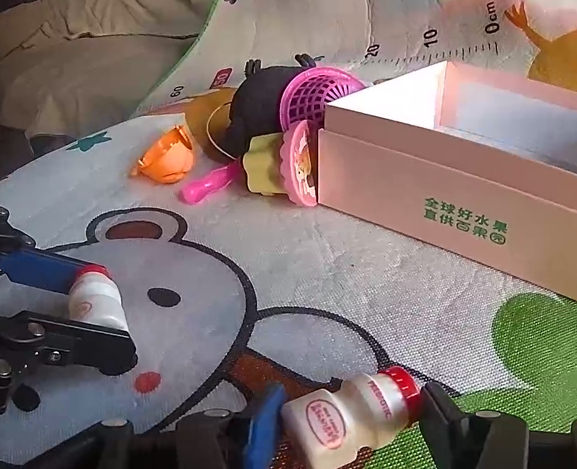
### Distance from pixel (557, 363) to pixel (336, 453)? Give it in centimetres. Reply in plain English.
Going straight from pixel (336, 453) to pixel (557, 363) covers 12.8 cm.

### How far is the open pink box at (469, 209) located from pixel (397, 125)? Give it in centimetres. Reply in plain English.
The segment joining the open pink box at (469, 209) and pixel (397, 125) has a length of 5.9 cm.

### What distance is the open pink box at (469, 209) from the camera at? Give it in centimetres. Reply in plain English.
The distance between the lens and the open pink box at (469, 209) is 23.3 cm.

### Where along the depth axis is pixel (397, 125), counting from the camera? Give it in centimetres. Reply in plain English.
The z-distance from the camera to pixel (397, 125) is 24.2 cm.

